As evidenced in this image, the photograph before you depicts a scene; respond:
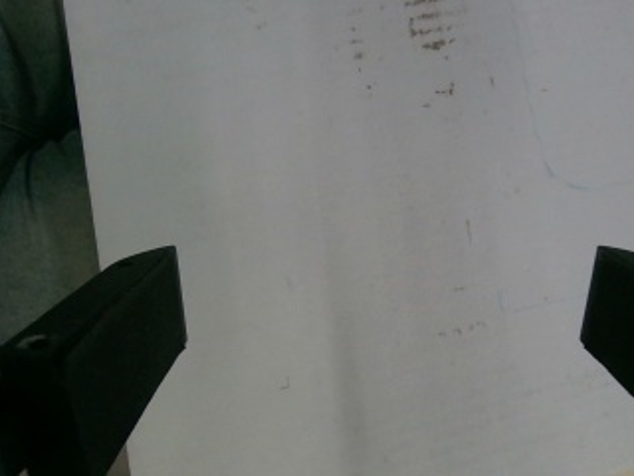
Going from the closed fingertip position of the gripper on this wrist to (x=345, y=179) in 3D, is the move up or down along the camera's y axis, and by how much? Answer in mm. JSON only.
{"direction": "up", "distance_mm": 45}

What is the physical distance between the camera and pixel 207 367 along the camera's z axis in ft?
0.885

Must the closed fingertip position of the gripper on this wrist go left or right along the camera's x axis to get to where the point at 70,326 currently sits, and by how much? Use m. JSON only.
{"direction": "left", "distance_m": 0.052}

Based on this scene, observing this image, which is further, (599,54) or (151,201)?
(599,54)

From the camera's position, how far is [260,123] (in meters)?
0.282

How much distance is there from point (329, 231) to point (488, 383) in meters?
0.145

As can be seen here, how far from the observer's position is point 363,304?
277 mm

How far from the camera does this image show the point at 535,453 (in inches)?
10.81

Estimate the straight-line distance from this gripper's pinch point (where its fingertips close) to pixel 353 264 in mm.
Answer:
167

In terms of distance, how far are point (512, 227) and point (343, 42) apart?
6.65 inches

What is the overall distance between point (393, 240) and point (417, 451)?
136 millimetres

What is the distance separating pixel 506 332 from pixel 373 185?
0.132 metres

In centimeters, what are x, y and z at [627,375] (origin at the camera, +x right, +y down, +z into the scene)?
(6.2, 2.8, 8.2)

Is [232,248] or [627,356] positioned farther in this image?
[232,248]

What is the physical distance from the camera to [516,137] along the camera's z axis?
11.40 inches

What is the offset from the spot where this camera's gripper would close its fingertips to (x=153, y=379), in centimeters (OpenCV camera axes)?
(-4.7, 2.1, -2.8)

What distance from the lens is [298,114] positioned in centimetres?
28.3

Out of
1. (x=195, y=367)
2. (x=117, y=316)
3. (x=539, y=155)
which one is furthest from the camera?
(x=539, y=155)

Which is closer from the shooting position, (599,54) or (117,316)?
(117,316)

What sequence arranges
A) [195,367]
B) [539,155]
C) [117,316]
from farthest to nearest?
[539,155] → [195,367] → [117,316]

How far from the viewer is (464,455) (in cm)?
27.2

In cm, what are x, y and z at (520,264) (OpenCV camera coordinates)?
(13.8, 1.8, 28.3)

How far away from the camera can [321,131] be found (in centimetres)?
28.3

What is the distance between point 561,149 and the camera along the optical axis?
11.43 inches

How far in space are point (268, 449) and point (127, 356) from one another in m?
0.222

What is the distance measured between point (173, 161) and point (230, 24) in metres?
0.098

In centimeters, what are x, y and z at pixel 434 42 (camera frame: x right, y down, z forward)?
(8.2, -13.5, 29.1)
